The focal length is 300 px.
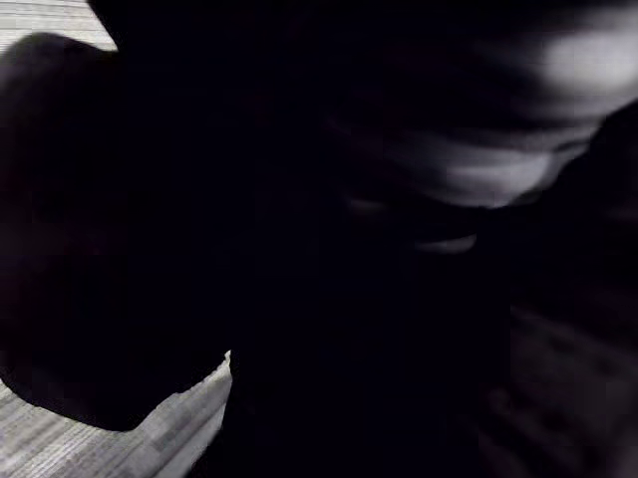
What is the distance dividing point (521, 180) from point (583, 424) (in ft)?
0.206

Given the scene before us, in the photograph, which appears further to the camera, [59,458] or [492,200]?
[59,458]

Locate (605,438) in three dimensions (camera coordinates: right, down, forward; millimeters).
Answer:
(67, 46, 71)

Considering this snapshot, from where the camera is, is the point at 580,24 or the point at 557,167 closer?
the point at 580,24

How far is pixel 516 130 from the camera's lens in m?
0.059

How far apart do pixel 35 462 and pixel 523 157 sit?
68.5 cm

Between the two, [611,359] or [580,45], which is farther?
[611,359]

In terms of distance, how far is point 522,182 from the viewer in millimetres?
69

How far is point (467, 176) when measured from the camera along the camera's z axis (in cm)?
6.5

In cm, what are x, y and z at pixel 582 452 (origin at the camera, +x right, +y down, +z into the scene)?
(6.2, 5.0, 7.2)

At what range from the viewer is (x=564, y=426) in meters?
0.076

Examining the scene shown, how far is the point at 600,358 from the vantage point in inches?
3.05

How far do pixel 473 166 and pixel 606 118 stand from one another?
29mm

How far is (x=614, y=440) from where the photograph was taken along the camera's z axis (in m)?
0.069

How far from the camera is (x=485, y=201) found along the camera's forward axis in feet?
0.234

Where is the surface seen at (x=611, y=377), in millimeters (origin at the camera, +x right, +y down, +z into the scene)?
(72, 33, 75)

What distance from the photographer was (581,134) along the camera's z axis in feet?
0.205

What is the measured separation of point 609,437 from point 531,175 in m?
0.065

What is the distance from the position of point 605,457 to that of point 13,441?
66.4 cm

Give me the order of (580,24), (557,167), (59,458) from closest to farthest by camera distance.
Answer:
(580,24) < (557,167) < (59,458)

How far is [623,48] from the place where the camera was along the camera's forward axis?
50 mm

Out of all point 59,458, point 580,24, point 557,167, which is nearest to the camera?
point 580,24
